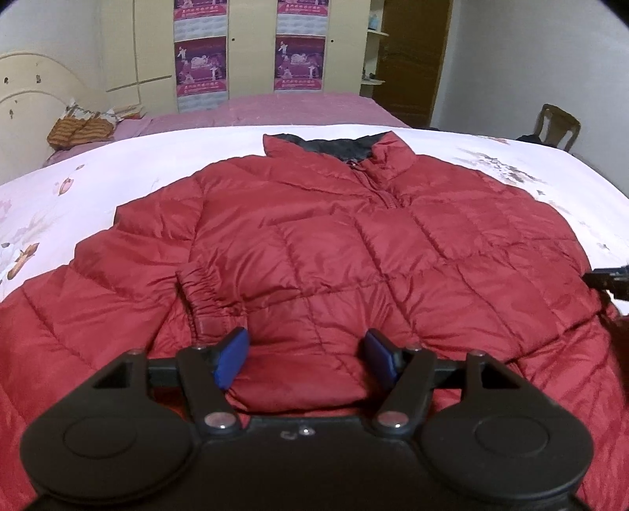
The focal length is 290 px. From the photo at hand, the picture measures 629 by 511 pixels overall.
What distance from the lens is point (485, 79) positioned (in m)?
2.027

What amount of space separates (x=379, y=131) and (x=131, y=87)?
210.5 cm

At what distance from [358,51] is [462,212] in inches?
90.69

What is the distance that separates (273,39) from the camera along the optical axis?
64.03 inches

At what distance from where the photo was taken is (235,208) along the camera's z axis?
210mm

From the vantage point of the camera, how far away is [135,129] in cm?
125.5

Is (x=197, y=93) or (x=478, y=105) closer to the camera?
(x=197, y=93)

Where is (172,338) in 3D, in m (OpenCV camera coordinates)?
(-0.078, 0.038, 0.149)

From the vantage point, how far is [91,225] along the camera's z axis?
218 mm

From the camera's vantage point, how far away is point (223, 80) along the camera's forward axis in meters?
1.759

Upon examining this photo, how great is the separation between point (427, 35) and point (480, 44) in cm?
56.1

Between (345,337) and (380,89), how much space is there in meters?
3.046

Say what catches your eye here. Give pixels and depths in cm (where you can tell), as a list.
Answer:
- wooden chair (556, 126)
- floral pink bedspread (288, 111): 132.6 cm
- red quilted puffer jacket (334, 252): 18.9 cm
- elastic cuff (205, 287): 16.3 cm

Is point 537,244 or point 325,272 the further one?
point 537,244

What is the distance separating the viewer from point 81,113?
1052mm

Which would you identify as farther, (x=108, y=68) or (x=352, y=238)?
(x=108, y=68)

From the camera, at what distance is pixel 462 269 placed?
0.189 meters

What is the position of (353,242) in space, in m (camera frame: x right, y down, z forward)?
(0.029, -0.019, 0.198)
